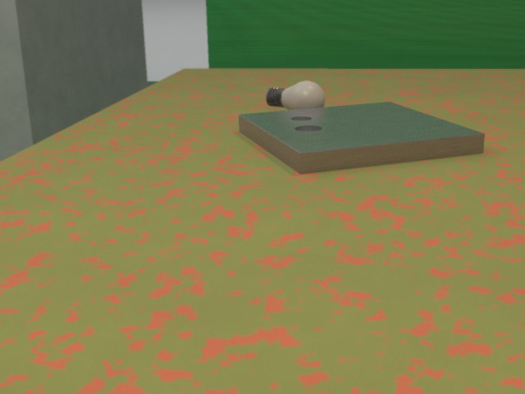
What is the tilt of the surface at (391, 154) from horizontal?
90°
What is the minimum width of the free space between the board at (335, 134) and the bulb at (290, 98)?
0.4 in
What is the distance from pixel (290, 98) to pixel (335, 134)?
4.7 in
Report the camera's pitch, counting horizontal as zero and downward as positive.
18°
